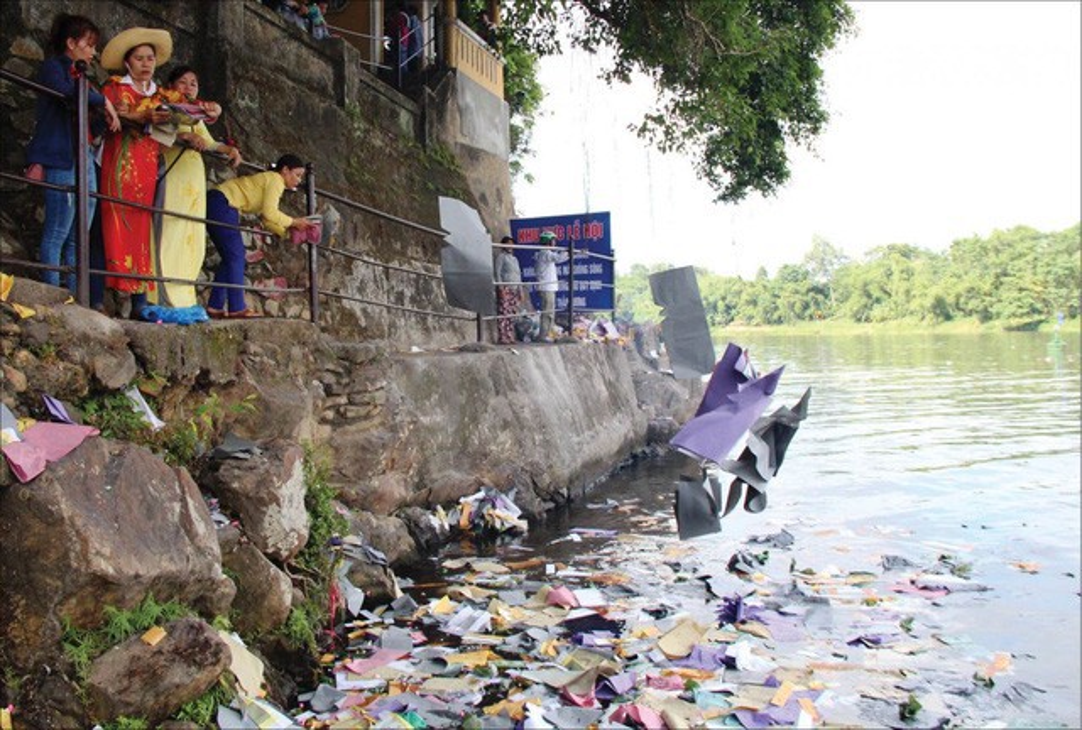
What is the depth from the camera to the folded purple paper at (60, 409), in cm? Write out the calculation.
Edges: (45, 393), (64, 423)
Physical size across the view ≈ 11.5 cm
Apparent size = √((64 − 45)² + (423 − 393)²) = 36 px
Focal length ≈ 890 px
Depth = focal length × physical size / apparent size = 890 × 11.5 / 36 = 284.3 cm
